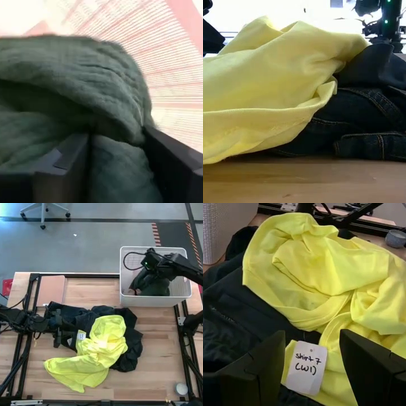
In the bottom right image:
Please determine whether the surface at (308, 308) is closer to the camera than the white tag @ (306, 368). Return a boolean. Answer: False
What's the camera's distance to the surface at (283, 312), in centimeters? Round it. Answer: Depth: 21 cm.
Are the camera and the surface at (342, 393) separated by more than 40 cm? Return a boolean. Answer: False
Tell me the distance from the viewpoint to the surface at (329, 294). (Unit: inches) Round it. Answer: I'd estimate 10 in.
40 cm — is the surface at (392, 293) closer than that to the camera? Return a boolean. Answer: True
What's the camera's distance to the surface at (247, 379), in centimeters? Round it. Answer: Around 5 cm.
